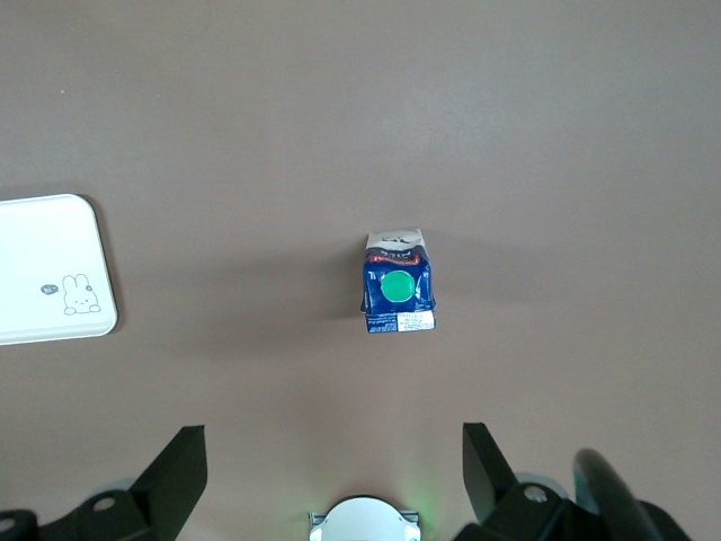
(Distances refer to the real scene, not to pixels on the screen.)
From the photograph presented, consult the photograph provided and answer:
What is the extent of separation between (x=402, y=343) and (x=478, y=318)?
121mm

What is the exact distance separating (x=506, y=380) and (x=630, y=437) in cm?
22.8

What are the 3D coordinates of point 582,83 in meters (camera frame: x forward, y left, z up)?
(0.584, -0.297, 0.255)

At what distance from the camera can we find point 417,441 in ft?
2.33

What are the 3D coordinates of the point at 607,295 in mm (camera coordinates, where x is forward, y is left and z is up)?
(646, -365, -35)

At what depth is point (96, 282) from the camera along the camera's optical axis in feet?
2.19

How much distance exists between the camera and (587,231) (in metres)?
0.63

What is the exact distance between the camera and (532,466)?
713 millimetres

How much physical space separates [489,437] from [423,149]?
0.53 m

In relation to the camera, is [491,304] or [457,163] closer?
[457,163]

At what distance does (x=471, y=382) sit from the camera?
685mm

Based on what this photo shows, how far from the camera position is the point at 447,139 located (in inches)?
23.90

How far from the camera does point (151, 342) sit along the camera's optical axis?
69.2 centimetres

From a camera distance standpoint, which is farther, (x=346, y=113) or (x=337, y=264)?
(x=337, y=264)

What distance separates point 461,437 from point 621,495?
25.56 inches

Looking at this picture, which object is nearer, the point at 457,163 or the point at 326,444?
the point at 457,163

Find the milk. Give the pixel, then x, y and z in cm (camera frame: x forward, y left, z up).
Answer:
(398, 284), at (44.9, -3.6, -1.3)

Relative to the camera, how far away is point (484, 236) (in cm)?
63.4
